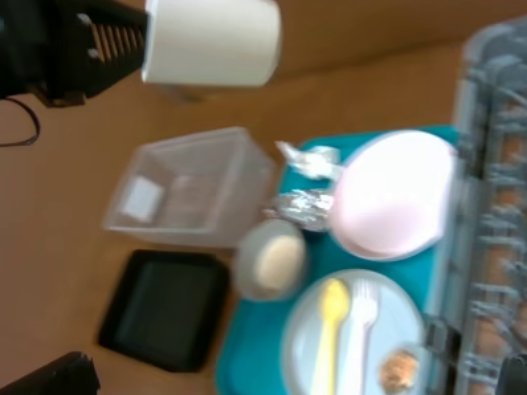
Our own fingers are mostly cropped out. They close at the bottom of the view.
The TCP must translate sideways to align with the pale grey plate seen at (396, 330), by 11 centimeters right.
To be level with the pale grey plate seen at (396, 330), the gripper must still advance 32 centimeters.
The sideways and vertical offset from the gripper's axis to the white cup seen at (213, 29) is 5 centimeters left and 7 centimeters up.
